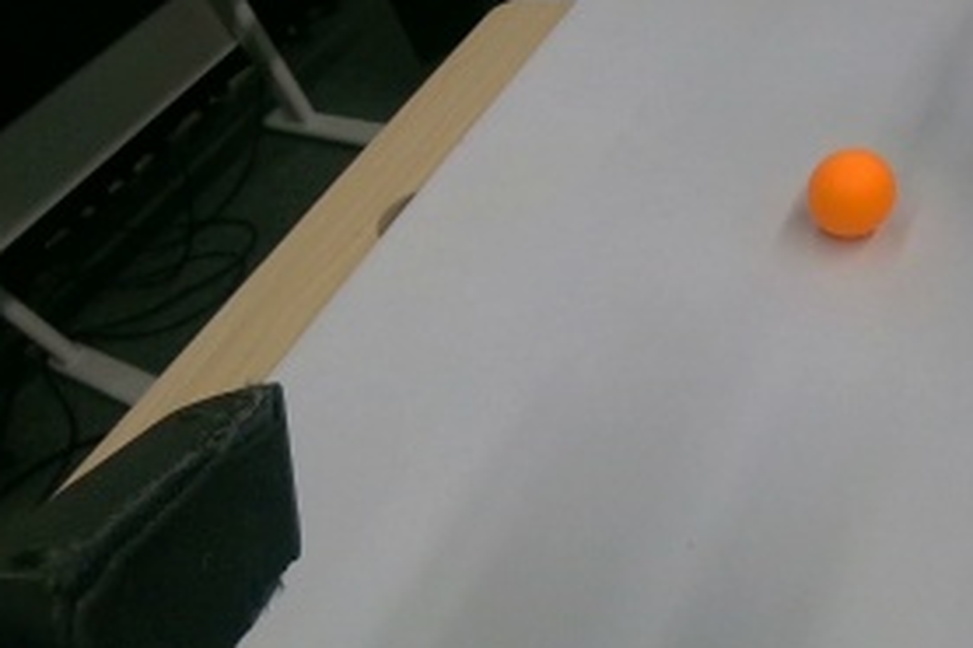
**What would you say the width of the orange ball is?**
37 millimeters

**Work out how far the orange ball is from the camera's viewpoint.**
341 millimeters

